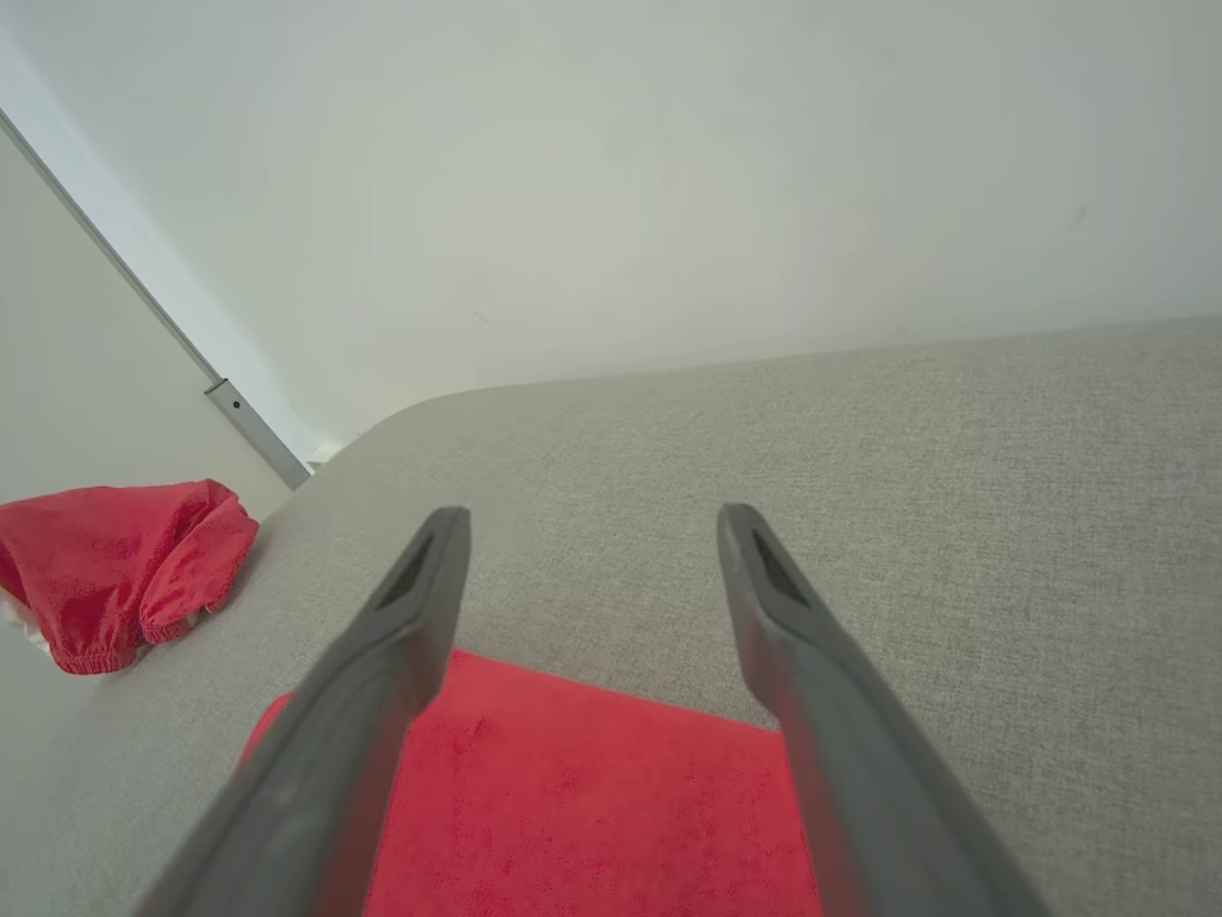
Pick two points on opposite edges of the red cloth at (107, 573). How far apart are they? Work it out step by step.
Physical span: about 12.5 cm
Endpoints: (90, 488), (126, 665)
Span in pixels = sqrt((126 - 90)^2 + (665 - 488)^2) = 181 px
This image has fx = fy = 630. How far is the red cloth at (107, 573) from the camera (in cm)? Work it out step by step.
Depth = focal length * physical span / span in pixels = 630 * 12.5 / 181 = 43.5 cm
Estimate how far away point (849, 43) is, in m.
0.366
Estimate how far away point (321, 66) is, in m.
0.574
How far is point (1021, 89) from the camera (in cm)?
34.0
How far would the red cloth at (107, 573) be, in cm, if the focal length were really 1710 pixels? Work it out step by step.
Depth = focal length * physical span / span in pixels = 1710 * 12.5 / 181 = 118.1 cm
